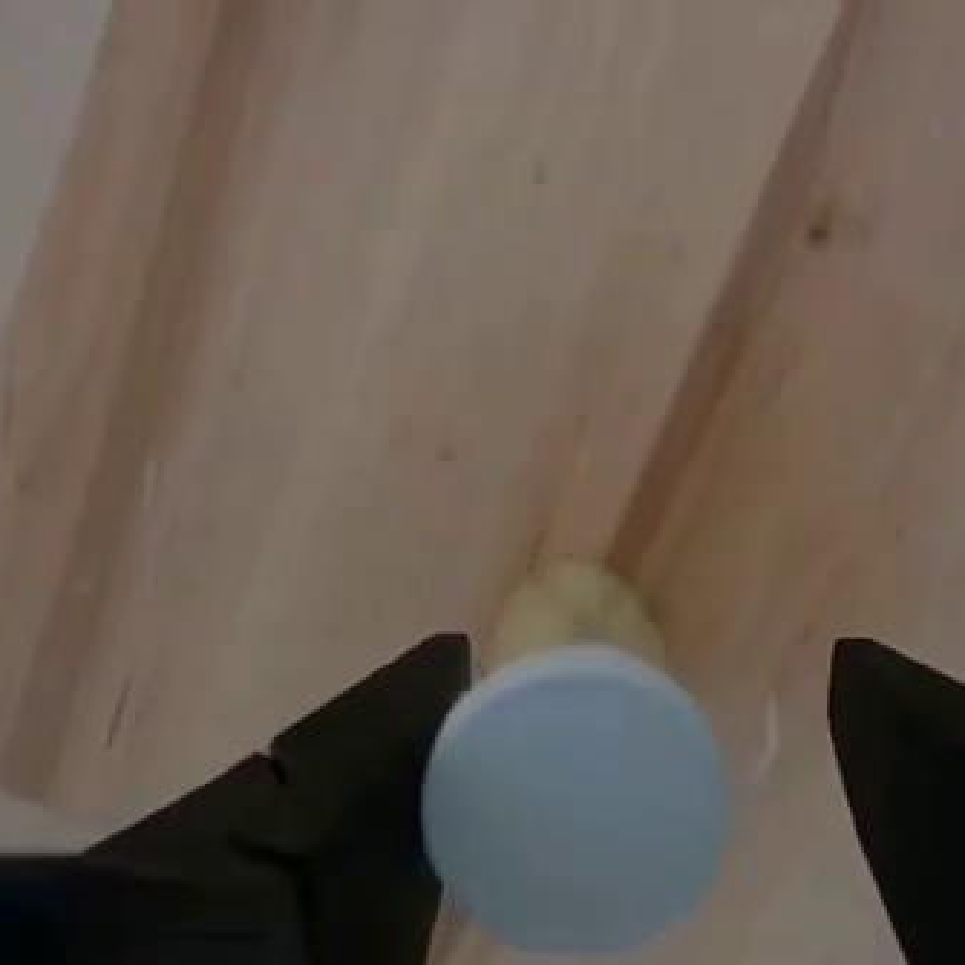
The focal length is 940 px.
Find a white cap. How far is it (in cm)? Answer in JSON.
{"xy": [577, 782], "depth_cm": 8.4}
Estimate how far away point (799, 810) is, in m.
0.150
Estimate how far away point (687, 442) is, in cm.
14.1
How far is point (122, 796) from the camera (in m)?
0.147
